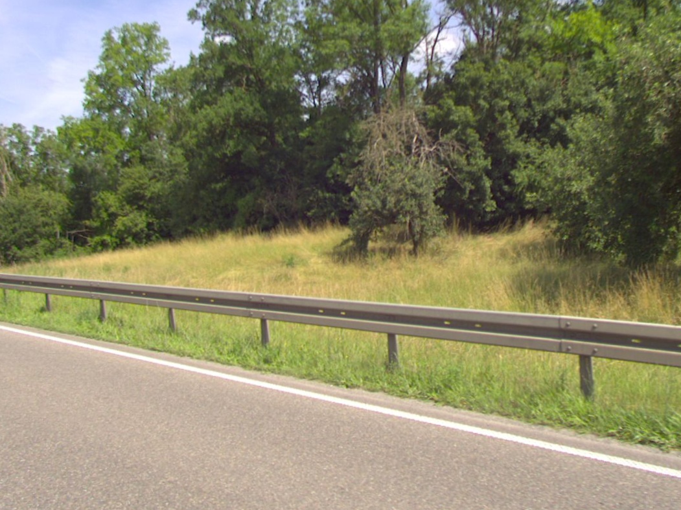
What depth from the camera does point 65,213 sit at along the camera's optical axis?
67882mm

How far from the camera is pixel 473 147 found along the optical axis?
31.4 metres

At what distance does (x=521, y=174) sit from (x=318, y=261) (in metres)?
11.0

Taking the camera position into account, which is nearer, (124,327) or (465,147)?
(124,327)

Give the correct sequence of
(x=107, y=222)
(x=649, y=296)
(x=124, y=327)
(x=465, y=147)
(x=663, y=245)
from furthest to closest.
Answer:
(x=107, y=222) → (x=465, y=147) → (x=663, y=245) → (x=649, y=296) → (x=124, y=327)

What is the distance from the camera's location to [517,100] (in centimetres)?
3213

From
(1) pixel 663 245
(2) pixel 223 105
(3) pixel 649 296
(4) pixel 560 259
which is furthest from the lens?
(2) pixel 223 105

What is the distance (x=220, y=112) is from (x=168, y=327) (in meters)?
38.0

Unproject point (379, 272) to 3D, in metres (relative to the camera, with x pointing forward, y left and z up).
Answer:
(27.09, -1.63, -0.67)

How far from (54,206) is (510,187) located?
51124 mm

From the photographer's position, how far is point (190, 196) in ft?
172

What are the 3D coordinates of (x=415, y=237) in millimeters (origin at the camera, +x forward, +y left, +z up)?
(29552, -3409, 788)

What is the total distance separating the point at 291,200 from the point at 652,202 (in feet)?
113

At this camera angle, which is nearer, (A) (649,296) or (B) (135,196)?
(A) (649,296)

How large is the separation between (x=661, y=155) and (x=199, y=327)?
1178 cm

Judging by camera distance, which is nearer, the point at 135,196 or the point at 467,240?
the point at 467,240

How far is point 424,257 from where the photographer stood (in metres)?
30.3

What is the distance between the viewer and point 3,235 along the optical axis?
63055 mm

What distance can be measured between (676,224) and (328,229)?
22932mm

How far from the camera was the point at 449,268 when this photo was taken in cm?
2630

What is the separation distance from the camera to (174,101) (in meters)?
64.8

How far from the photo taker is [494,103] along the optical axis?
31.3 meters

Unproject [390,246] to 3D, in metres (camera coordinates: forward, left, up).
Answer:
(34.62, -2.66, 0.48)
